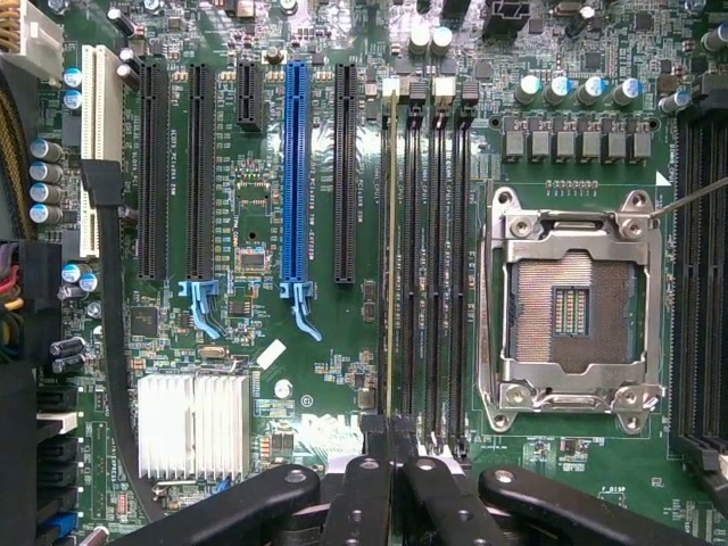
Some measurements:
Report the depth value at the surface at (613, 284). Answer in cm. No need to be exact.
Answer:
19
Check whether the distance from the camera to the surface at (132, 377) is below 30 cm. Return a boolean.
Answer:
true
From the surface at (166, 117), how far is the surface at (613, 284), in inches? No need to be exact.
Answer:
8
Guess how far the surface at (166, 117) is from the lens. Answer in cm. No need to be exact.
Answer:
19
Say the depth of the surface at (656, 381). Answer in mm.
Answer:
185
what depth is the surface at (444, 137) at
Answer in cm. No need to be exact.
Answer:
19
